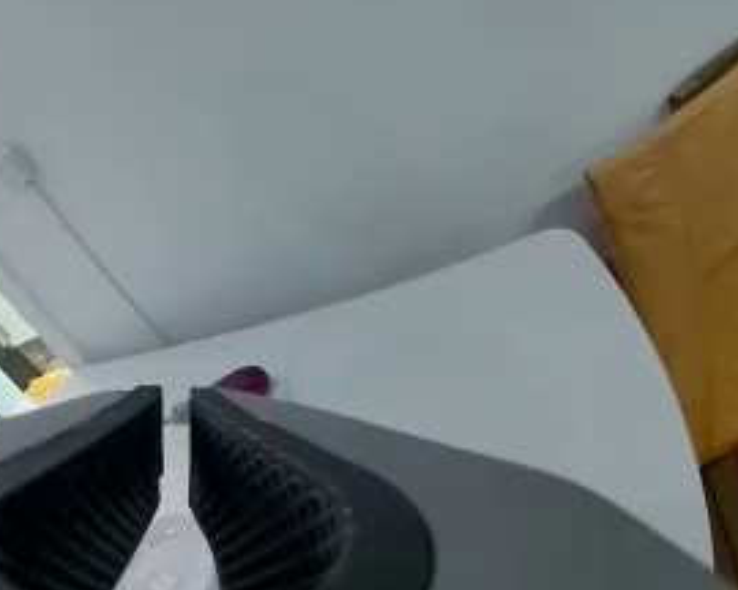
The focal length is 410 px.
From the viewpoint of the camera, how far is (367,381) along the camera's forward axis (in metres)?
0.499

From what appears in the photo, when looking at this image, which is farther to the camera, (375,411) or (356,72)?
(356,72)

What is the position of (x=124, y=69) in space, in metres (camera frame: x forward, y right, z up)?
(0.509, -0.366, 0.357)

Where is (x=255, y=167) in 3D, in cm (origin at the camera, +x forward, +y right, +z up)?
(63.2, -17.3, 20.2)

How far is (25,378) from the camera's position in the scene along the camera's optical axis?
1581mm

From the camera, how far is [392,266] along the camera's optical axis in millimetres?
750

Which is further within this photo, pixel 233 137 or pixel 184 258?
pixel 184 258

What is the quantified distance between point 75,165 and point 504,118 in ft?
2.442

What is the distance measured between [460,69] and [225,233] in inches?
18.34

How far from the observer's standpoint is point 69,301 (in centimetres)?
83.1

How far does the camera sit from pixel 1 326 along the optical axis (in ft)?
4.788

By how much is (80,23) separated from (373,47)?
1.550 ft

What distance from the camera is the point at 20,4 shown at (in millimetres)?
403

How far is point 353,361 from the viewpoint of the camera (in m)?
0.532

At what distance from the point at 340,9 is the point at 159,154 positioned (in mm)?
379

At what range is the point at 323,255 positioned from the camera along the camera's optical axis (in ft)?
2.421

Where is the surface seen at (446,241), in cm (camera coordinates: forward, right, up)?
(72.2, 12.9, 8.4)

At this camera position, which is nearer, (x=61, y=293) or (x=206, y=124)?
(x=206, y=124)

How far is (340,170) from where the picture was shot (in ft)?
2.102

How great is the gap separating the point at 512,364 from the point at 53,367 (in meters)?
2.059

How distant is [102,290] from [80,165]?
1.041ft
